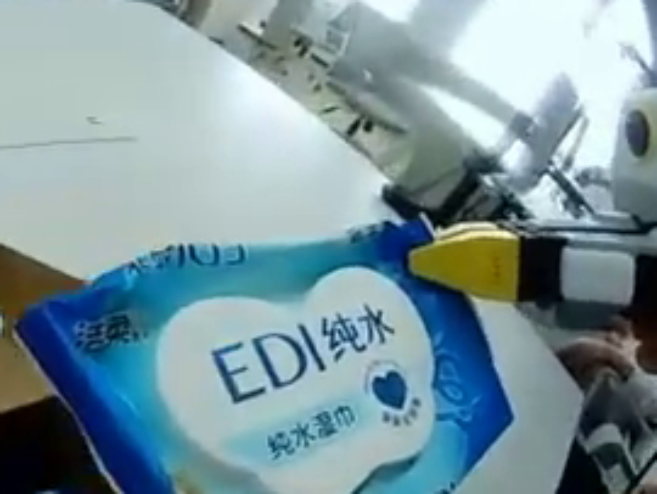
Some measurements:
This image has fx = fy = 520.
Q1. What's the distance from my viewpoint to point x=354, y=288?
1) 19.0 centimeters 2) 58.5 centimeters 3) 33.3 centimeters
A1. 1) 19.0 centimeters

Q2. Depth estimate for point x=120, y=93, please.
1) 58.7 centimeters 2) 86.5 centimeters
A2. 1) 58.7 centimeters

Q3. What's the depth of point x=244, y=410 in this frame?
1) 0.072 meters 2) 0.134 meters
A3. 2) 0.134 meters

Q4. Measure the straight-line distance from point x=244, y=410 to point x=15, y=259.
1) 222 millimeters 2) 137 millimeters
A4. 2) 137 millimeters

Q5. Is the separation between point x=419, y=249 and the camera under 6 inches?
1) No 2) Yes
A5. 1) No

